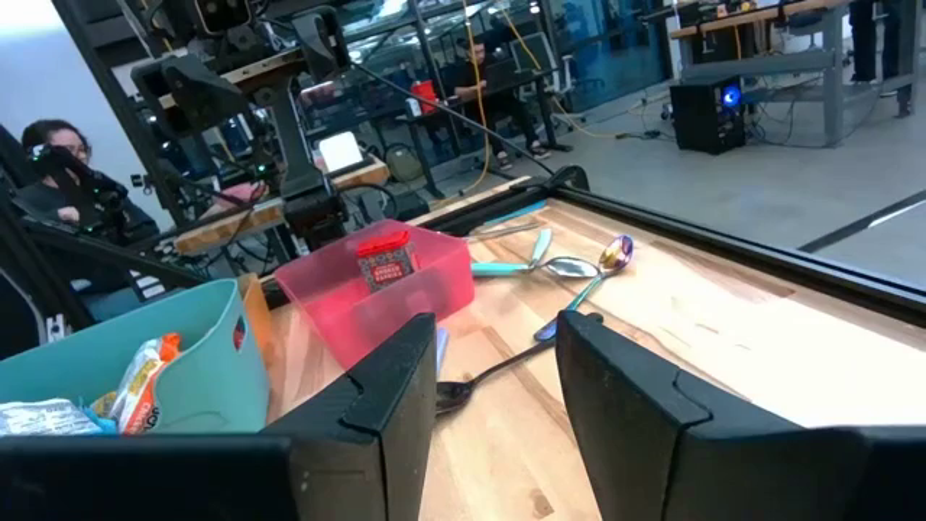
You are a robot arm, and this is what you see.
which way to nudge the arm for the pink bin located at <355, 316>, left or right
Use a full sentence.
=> Compared with the jaws, the pink bin is off to the left.
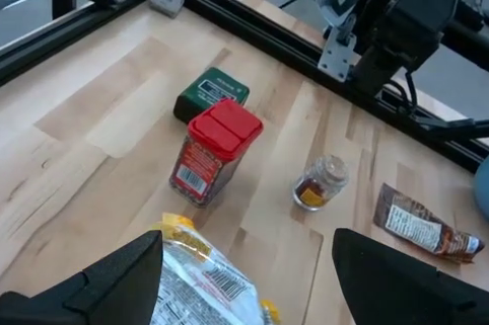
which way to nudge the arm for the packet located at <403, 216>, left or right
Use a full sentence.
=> Compared with the jaws, the packet located at <403, 216> is off to the right.
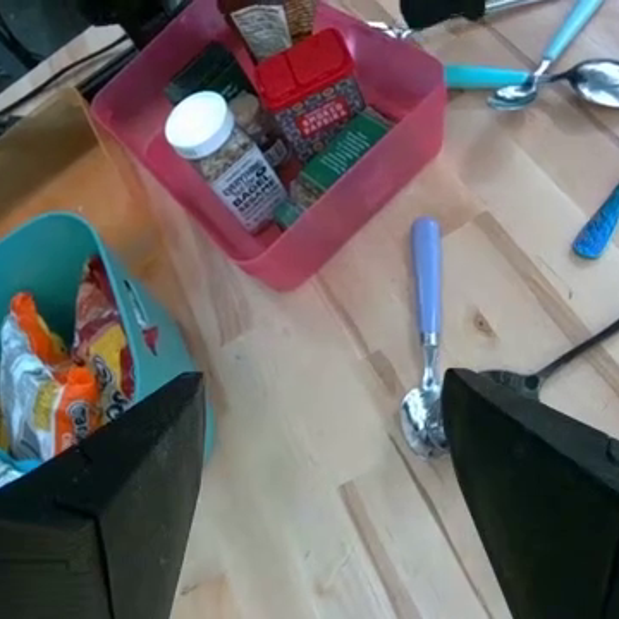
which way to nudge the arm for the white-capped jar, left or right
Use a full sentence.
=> Compared with the jaws, the white-capped jar is off to the left.
